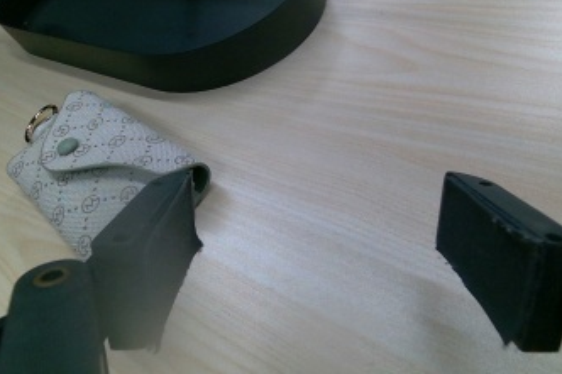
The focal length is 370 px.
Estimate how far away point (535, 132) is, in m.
0.153
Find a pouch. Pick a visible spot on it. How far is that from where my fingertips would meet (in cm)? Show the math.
Where the fingertips would meet: pixel (312, 192), depth ~ 11.2 cm
Pouch: pixel (95, 171), depth ~ 16.7 cm
Forward = object depth - fingertip depth = 16.7 - 11.2 = 5.5 cm
Right of the fingertips ~ -9.4 cm
Down from the fingertips ~ -0.6 cm
Distance = sqrt(forward**2 + right**2 + down**2) = sqrt(5.5**2 + (-9.4)**2 + (-0.6)**2) = 10.9 cm
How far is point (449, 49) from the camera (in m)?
0.191
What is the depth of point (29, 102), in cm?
26.0
